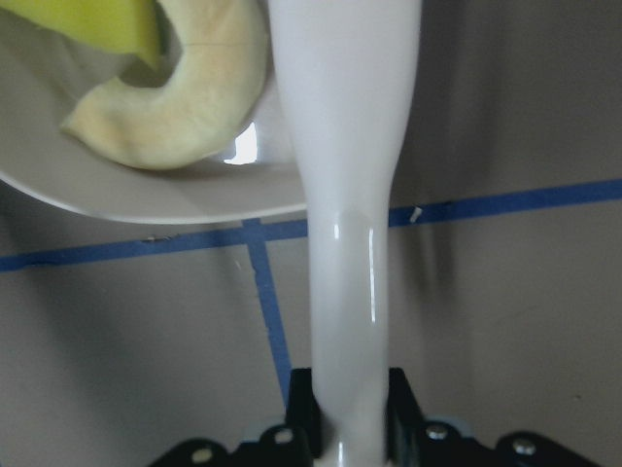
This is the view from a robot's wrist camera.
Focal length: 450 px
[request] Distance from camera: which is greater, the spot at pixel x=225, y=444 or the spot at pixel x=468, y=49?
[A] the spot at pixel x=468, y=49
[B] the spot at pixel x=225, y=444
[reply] B
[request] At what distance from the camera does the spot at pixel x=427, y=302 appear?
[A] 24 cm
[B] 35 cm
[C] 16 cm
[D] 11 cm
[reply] A
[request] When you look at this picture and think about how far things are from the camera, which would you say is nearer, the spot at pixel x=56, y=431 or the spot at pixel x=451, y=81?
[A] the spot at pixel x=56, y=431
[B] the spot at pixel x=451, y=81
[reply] B
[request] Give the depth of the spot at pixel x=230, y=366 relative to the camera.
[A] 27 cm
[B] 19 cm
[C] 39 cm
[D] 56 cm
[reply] A
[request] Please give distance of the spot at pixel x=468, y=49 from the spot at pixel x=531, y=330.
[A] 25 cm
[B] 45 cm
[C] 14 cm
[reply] C
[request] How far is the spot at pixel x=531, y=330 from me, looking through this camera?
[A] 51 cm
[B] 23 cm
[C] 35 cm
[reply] B
